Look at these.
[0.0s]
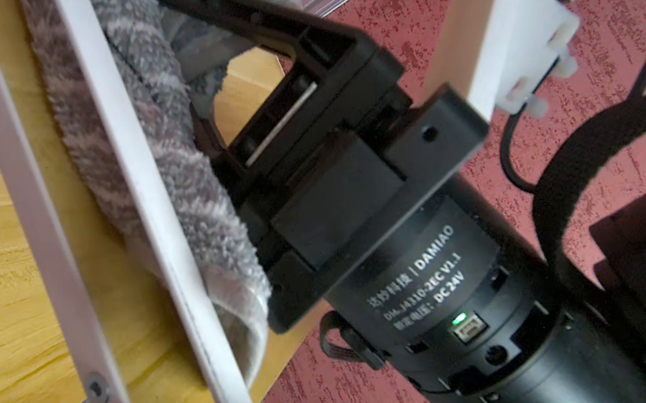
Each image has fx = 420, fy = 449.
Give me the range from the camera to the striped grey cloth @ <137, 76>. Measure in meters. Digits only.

0.098

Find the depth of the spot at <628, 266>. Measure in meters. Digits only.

0.132

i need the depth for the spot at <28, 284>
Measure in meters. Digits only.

0.240

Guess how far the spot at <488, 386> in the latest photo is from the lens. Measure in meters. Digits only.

0.130

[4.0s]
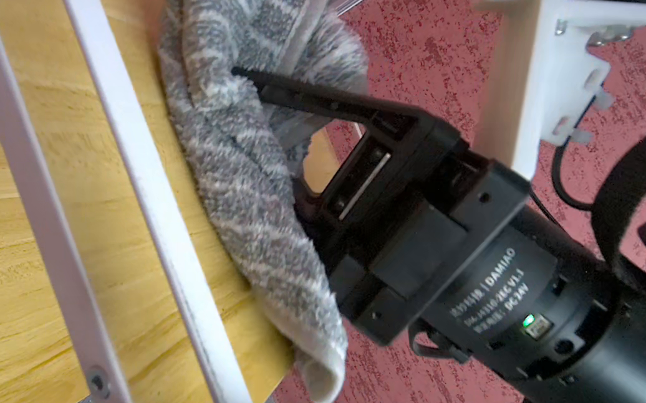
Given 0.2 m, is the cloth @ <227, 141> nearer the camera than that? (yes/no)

yes

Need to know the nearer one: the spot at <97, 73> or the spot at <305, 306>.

spot at <97, 73>

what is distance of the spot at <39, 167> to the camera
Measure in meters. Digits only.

0.089

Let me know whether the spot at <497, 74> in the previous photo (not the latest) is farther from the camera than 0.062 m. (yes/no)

yes

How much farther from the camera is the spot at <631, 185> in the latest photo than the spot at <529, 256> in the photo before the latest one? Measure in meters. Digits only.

0.028

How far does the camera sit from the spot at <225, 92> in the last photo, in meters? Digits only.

0.144

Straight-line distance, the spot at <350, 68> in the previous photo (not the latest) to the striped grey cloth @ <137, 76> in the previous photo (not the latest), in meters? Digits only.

0.054

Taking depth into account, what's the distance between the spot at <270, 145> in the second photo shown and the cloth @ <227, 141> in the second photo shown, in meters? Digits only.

0.016

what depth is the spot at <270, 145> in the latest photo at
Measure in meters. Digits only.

0.155

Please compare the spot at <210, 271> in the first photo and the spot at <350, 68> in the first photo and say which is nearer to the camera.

spot at <210, 271> in the first photo

